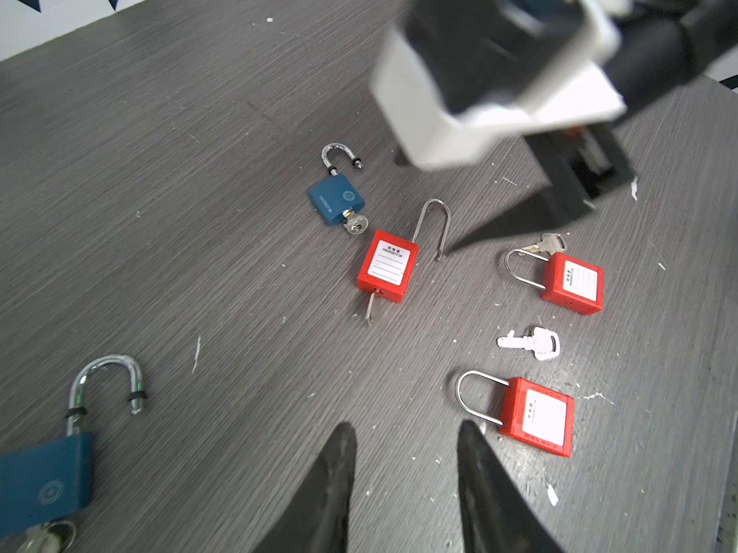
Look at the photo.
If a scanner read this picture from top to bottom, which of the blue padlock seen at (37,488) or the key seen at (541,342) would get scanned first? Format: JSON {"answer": "the key"}
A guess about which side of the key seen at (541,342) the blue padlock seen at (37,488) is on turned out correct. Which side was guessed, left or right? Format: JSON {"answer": "left"}
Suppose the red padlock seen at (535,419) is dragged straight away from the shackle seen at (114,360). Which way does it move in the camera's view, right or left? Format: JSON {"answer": "right"}
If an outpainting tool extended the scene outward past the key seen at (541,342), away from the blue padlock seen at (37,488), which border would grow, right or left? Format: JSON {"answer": "right"}
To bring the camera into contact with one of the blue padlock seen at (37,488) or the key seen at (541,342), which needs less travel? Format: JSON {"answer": "the blue padlock"}
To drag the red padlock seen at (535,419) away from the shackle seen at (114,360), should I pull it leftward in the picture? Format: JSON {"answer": "no"}
